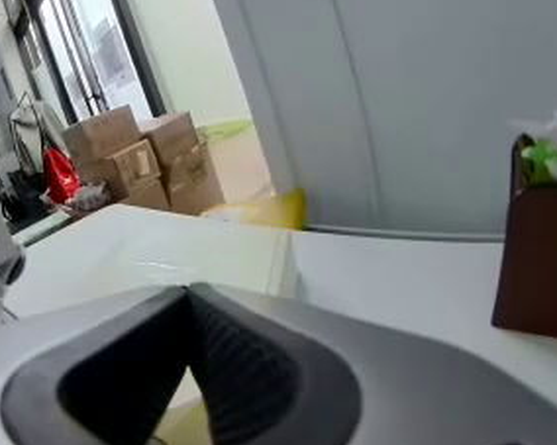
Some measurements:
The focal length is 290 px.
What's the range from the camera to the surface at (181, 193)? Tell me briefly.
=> Somewhere near 1263 millimetres.
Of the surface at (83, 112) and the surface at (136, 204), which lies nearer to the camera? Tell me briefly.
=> The closer one is the surface at (136, 204).
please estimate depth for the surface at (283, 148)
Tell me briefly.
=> It's about 982 millimetres away.
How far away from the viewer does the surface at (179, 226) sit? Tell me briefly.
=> 545 millimetres.
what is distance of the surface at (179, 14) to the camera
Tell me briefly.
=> Roughly 1217 millimetres.
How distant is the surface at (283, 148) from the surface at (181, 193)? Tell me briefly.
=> Around 538 millimetres.
